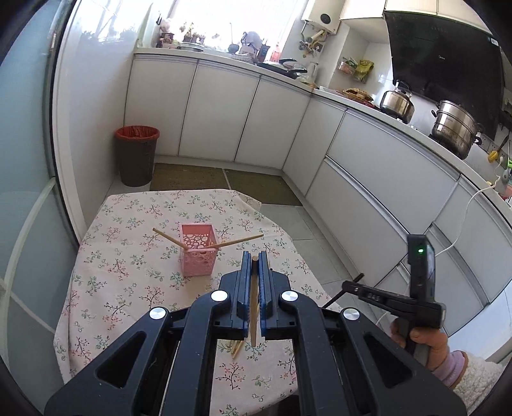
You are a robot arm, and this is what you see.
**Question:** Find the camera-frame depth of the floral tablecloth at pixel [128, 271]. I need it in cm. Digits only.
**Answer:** 35.2

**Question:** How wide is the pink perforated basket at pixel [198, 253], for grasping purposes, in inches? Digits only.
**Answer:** 2.9

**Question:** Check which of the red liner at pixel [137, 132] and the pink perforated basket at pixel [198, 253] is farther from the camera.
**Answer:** red liner

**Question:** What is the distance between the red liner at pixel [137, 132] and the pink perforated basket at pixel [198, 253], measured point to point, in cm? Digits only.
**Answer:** 98.6

